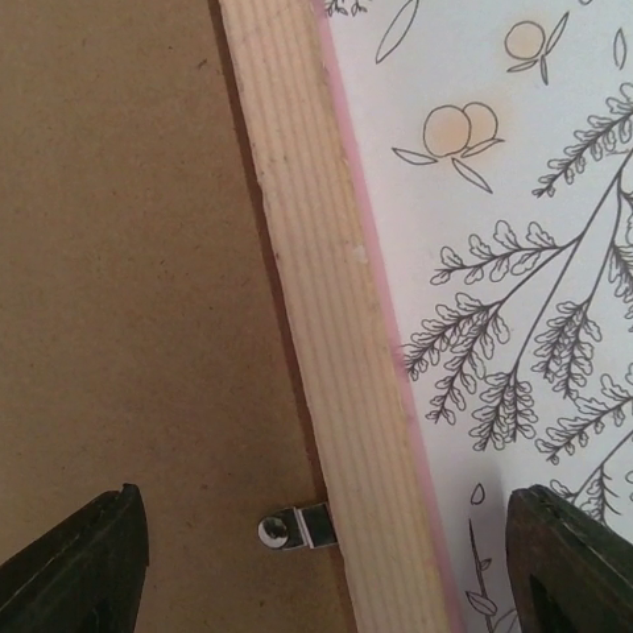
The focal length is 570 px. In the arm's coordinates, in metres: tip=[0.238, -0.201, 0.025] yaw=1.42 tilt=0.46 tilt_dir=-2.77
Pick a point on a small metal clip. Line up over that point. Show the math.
Small metal clip: pixel (297, 528)
Where the gripper would land: (333, 507)
Gap right in the image: about -0.009 m
Gap up in the image: about -0.006 m
Image right, in the arm's axes = (cos(yaw), sin(yaw)) = (cos(1.42), sin(1.42)) = (0.150, 0.989)
Image up, in the arm's axes = (-sin(yaw), cos(yaw)) = (-0.989, 0.150)
Move = gap right * image right + gap up * image up = -0.009 * (0.150, 0.989) + (-0.006) * (-0.989, 0.150) = (0.005, -0.010) m
Target = tip + move = (0.238, -0.201) + (0.005, -0.010) = (0.243, -0.211) m
Distance to move = sqrt(0.005^2 + (-0.010)^2) = 0.011 m
Lined up to begin with (within 0.02 m)? 0.011 < 0.02, so yes
